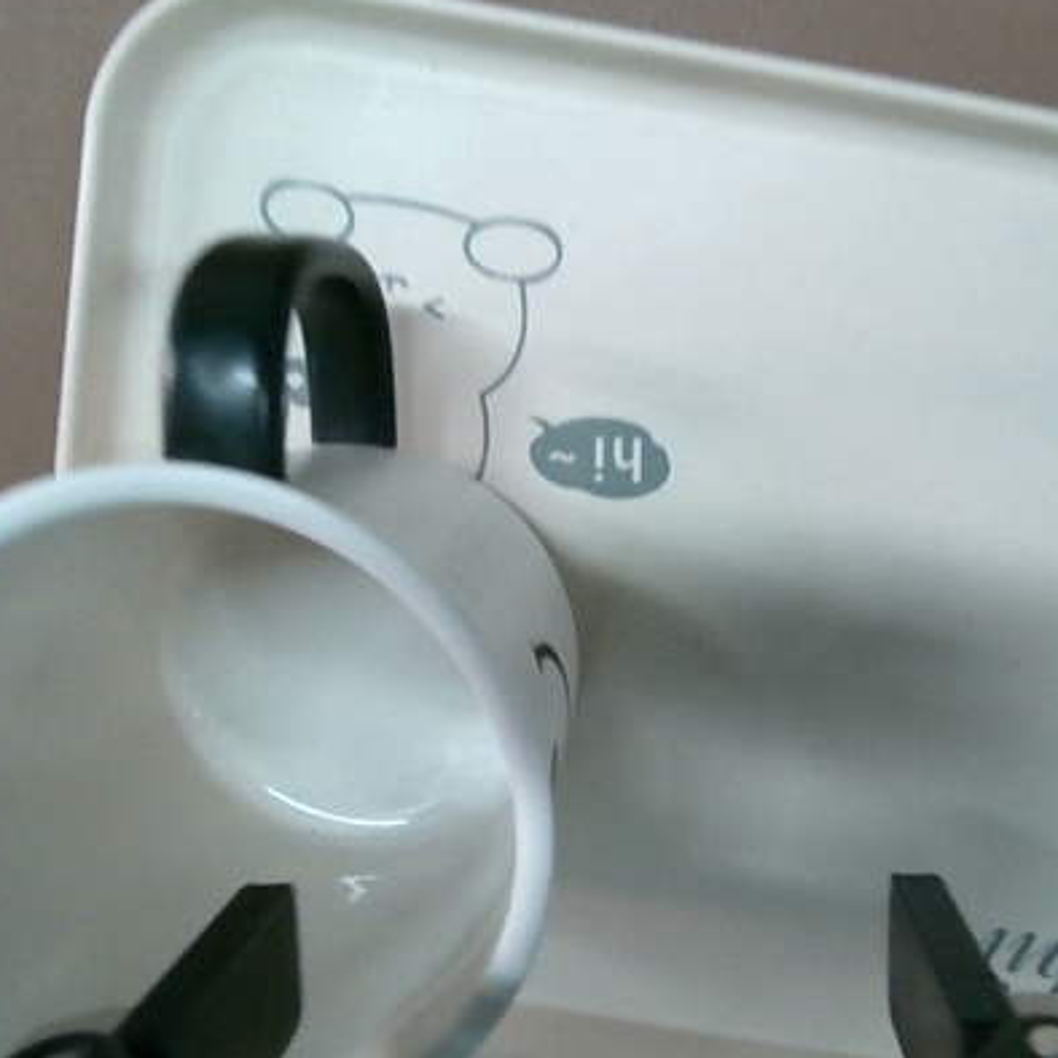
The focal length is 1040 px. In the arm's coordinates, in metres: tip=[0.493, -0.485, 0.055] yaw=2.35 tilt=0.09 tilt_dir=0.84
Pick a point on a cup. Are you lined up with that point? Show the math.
Cup: at (200, 772)
Spot straight below the gripper: (613, 760)
Error right in the picture: about -0.080 m
Error up in the picture: about 0.007 m
Picture right, in the arm's axes = (cos(yaw), sin(yaw)) = (cos(2.35), sin(2.35)) = (-0.703, 0.711)
Picture up, in the arm's axes = (-sin(yaw), cos(yaw)) = (-0.711, -0.703)
Move = error right * picture right + error up * picture up = -0.080 * (-0.703, 0.711) + 0.007 * (-0.711, -0.703) = (0.051, -0.062) m
New position = tip + move = (0.493, -0.485) + (0.051, -0.062) = (0.544, -0.547) m
Distance to move = sqrt(0.051^2 + (-0.062)^2) = 0.080 m
Lined up (within 0.02 m)? 0.080 >= 0.02, so no
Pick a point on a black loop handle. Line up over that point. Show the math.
Black loop handle: at (269, 355)
Spot straight below the gripper: (613, 760)
Error right in the picture: about -0.042 m
Error up in the picture: about 0.087 m
Picture right, in the arm's axes = (cos(yaw), sin(yaw)) = (cos(2.35), sin(2.35)) = (-0.703, 0.711)
Picture up, in the arm's axes = (-sin(yaw), cos(yaw)) = (-0.711, -0.703)
Move = error right * picture right + error up * picture up = -0.042 * (-0.703, 0.711) + 0.087 * (-0.711, -0.703) = (-0.032, -0.091) m
New position = tip + move = (0.493, -0.485) + (-0.032, -0.091) = (0.461, -0.576) m
Distance to move = sqrt((-0.032)^2 + (-0.091)^2) = 0.096 m
Already lined up (within 0.02 m)? 0.096 >= 0.02, so no
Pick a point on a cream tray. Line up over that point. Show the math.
Cream tray: at (1005, 396)
Spot straight below the gripper: (613, 760)
Error right in the picture: about 0.081 m
Error up in the picture: about 0.075 m
Picture right, in the arm's axes = (cos(yaw), sin(yaw)) = (cos(2.35), sin(2.35)) = (-0.703, 0.711)
Picture up, in the arm's axes = (-sin(yaw), cos(yaw)) = (-0.711, -0.703)
Move = error right * picture right + error up * picture up = 0.081 * (-0.703, 0.711) + 0.075 * (-0.711, -0.703) = (-0.110, 0.005) m
New position = tip + move = (0.493, -0.485) + (-0.110, 0.005) = (0.383, -0.480) m
Distance to move = sqrt((-0.110)^2 + 0.005^2) = 0.110 m
Already lined up (within 0.02 m)? 0.110 >= 0.02, so no
